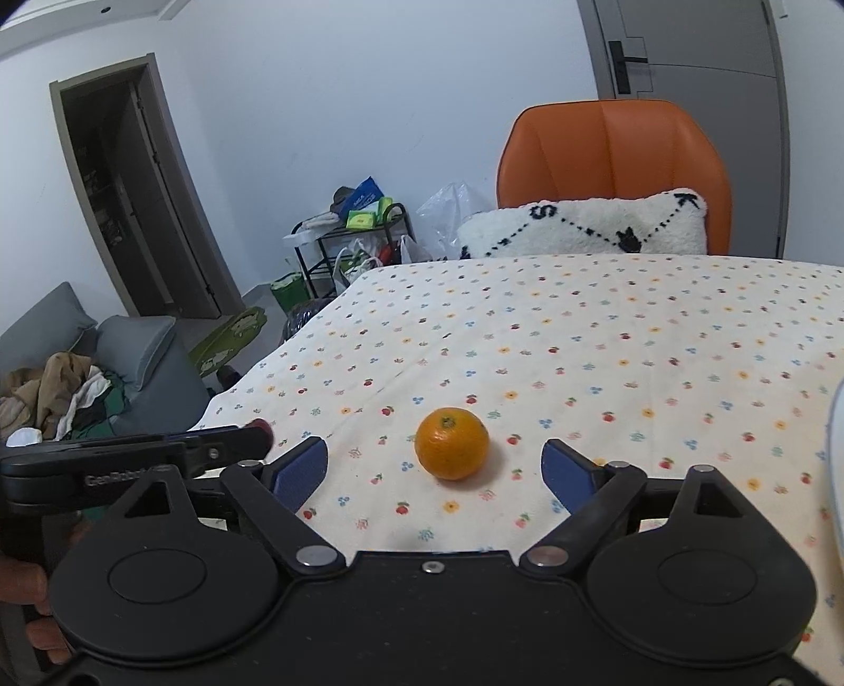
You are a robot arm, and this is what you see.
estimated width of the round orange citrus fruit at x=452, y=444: 3.9 cm
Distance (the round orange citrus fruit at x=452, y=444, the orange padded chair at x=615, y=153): 75.5 cm
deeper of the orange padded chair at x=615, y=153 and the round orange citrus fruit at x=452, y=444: the orange padded chair
